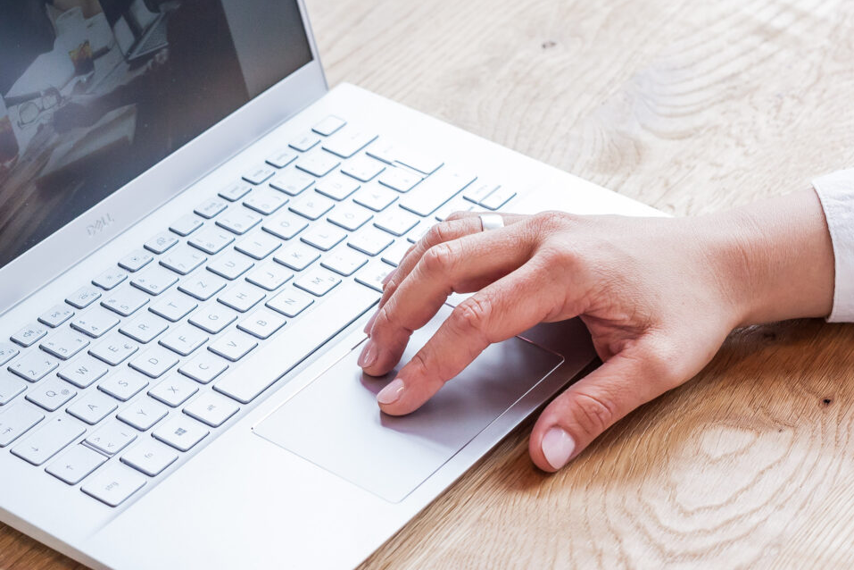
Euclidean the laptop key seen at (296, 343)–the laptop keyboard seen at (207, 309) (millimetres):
43
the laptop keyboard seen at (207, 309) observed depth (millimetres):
927
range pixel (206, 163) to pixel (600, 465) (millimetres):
254
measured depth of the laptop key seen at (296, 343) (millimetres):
914
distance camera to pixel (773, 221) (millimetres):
921
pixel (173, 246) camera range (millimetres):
964
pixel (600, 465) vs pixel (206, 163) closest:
pixel (600, 465)
